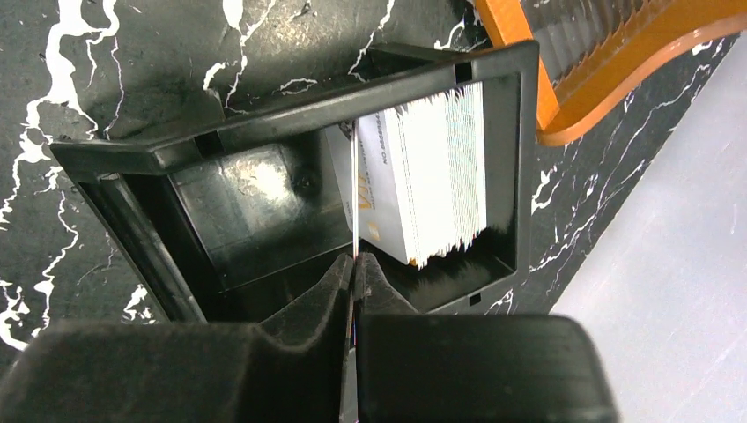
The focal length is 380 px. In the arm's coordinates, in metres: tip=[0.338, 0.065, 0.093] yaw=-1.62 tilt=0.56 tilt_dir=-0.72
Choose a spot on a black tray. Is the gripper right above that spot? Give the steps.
Black tray: at (210, 193)
Going straight down, the gripper lands at: (306, 190)
Gap right in the picture ≈ -0.050 m
Gap up in the picture ≈ 0.007 m
Picture right, in the arm's axes = (cos(yaw), sin(yaw)) = (cos(-1.62), sin(-1.62)) = (-0.049, -0.999)
Picture up, in the arm's axes = (-sin(yaw), cos(yaw)) = (0.999, -0.049)
Move = gap right × picture right + gap up × picture up = -0.050 × (-0.049, -0.999) + 0.007 × (0.999, -0.049) = (0.009, 0.050) m
Goal = tip + move = (0.338, 0.065) + (0.009, 0.050) = (0.347, 0.115) m
Distance to move = √(0.009² + 0.050²) = 0.051 m
Lined up (within 0.02 m)? 0.051 ≥ 0.02, so no
